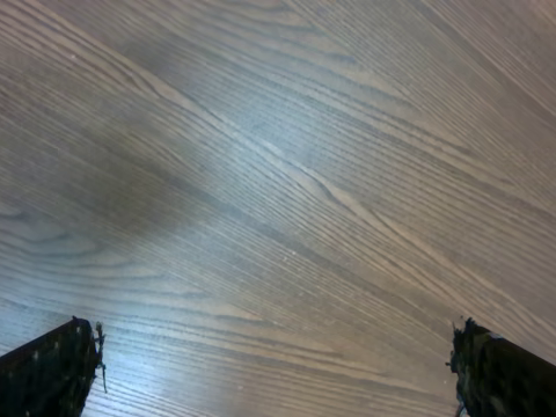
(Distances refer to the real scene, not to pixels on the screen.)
straight-line distance the spot at (349, 268) to the spot at (183, 39): 29 cm
straight-line distance the spot at (482, 275) to the spot at (276, 140): 32 cm
straight-line distance the spot at (224, 133) to the spot at (38, 34): 17 cm
camera-nearest of the spot at (423, 199) and the spot at (183, 39): the spot at (183, 39)
lens-to-spot at (349, 268) distance: 42 cm
the spot at (482, 275) camera depth: 47 cm
